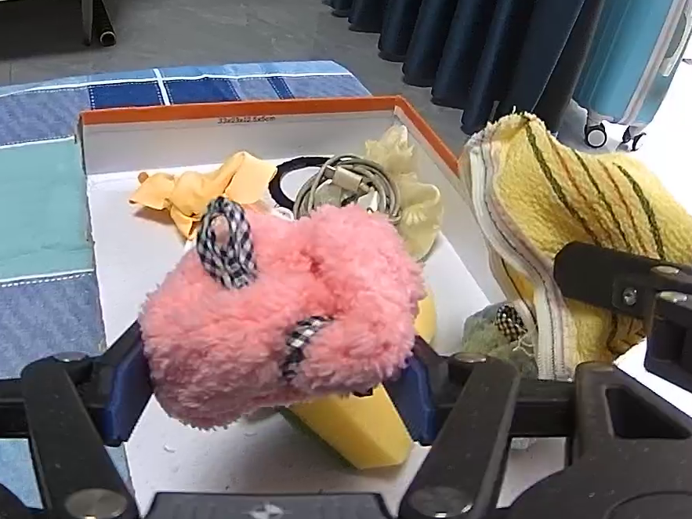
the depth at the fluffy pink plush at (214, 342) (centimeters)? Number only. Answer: 11.4
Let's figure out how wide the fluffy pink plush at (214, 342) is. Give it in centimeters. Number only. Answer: 6.1
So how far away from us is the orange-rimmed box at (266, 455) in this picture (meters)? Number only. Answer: 0.243
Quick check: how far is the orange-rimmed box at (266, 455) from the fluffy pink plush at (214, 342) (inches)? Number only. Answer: 6.1
